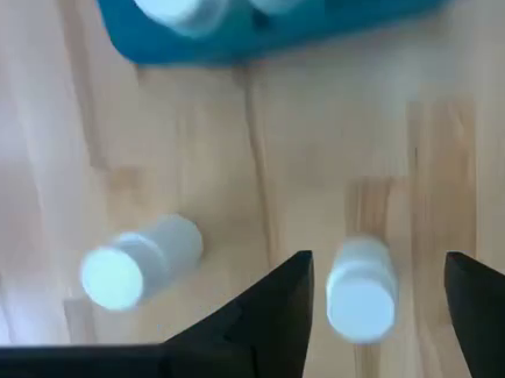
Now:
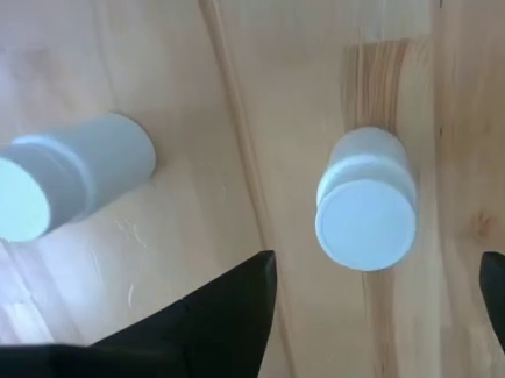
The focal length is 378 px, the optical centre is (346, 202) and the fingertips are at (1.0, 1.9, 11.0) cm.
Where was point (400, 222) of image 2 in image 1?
[384, 309]
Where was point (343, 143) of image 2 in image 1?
[346, 248]
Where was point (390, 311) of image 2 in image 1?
out of view
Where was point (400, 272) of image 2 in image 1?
[385, 351]
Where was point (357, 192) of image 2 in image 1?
[355, 287]
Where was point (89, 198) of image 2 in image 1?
[162, 277]
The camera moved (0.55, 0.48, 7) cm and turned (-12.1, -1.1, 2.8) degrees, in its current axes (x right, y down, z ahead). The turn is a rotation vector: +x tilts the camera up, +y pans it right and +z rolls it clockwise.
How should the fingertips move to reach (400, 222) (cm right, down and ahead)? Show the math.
Same point in image 1: (384, 309)
Lens distortion: small
With the camera's turn undone = (384, 309) rotated by (12.1, 1.1, -2.8) degrees = (393, 225)
Disparity in x = 393 - 400 = -7 px, too small to triangulate
Estimated depth: about 13.1 cm
Right of the camera = (x - centre x) * depth / focal length = (400 - 346) * 13.1 / 378 = 1.9 cm
Down from the camera = (y - centre y) * depth / focal length = (222 - 202) * 13.1 / 378 = 0.7 cm
Offset = (right, down, depth) - fingertips = (1.9, 0.7, 13.1) - (1.0, 1.9, 11.0) = (0.9, -1.2, 2.1) cm
If I closed now, would that point be between the fingertips? no
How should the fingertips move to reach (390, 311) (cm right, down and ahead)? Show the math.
Same point in image 1: out of view, so can't triangulate
Estimated depth: about 23.3 cm
Right of the camera = (x - centre x) * depth / focal length = (390 - 346) * 23.3 / 378 = 2.7 cm
Down from the camera = (y - centre y) * depth / focal length = (311 - 202) * 23.3 / 378 = 6.7 cm
Offset = (right, down, depth) - fingertips = (2.7, 6.7, 23.3) - (1.0, 1.9, 11.0) = (1.7, 4.8, 12.3) cm
If I closed now, would that point be between the fingertips? no
